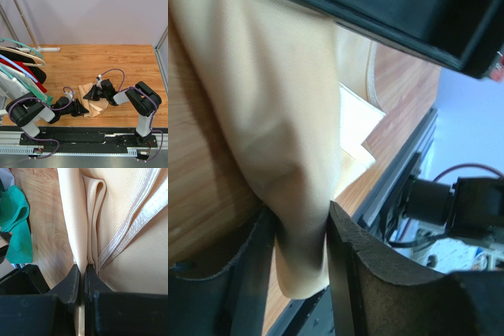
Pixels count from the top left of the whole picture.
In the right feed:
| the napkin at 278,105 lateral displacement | 0.7 centimetres left |
